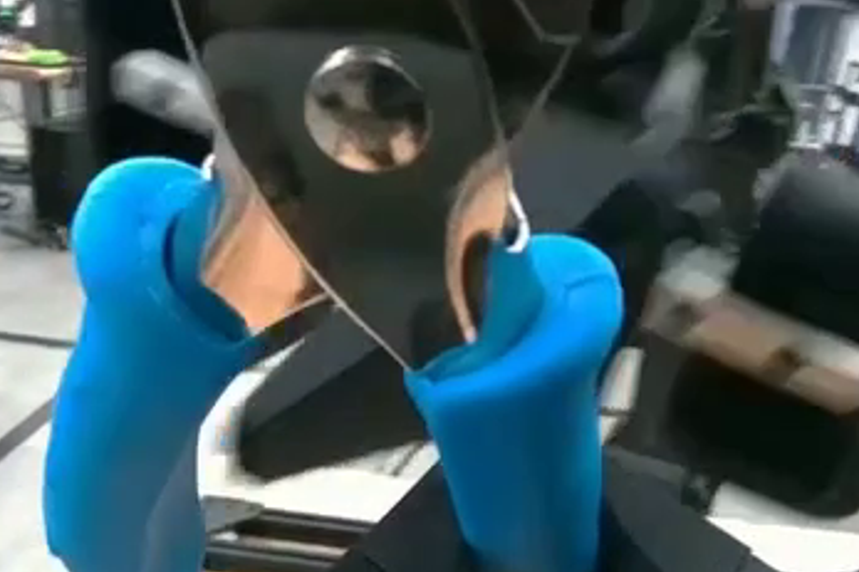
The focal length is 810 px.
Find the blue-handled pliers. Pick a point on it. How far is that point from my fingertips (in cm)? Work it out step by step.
Where the fingertips would meet: pixel (524, 484), depth: about 11.0 cm
Blue-handled pliers: pixel (352, 209), depth: about 6.1 cm
Forward = object depth - fingertip depth = 6.1 - 11.0 = -4.9 cm
Right of the fingertips: about -1.8 cm
Down from the fingertips: about -2.9 cm
Straight-line distance = sqrt(forward^2 + right^2 + down^2) = sqrt((-4.9)^2 + (-1.8)^2 + (-2.9)^2) = 6.0 cm
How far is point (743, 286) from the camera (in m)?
0.149
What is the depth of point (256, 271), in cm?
6.8
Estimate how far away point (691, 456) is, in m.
0.164
